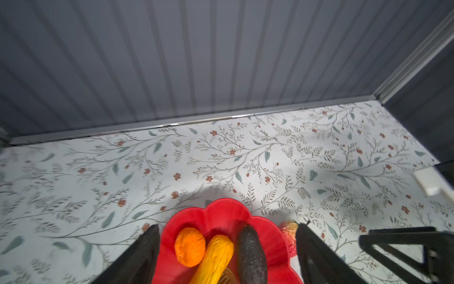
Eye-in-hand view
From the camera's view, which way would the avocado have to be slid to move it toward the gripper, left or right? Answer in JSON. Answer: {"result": "left"}
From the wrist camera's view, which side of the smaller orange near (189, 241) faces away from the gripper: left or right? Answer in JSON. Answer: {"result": "left"}
